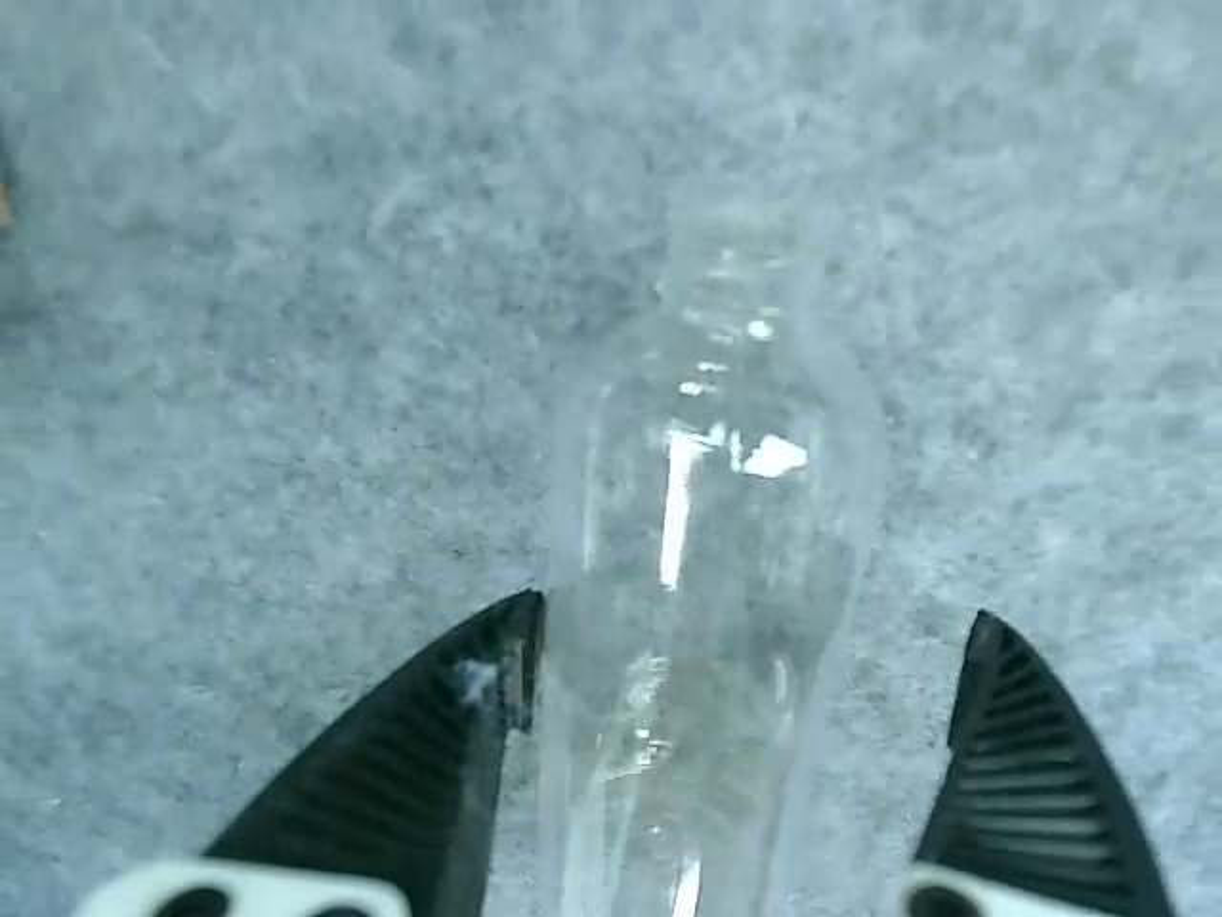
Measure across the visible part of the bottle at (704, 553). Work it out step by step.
Physical span ≈ 5.0 cm
Edges: (552, 543), (864, 565)
Span in the image = √((864 − 552)² + (565 − 543)²) = 313 px
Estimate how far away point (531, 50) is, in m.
0.108
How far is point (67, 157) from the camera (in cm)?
11.8
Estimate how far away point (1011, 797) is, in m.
0.085
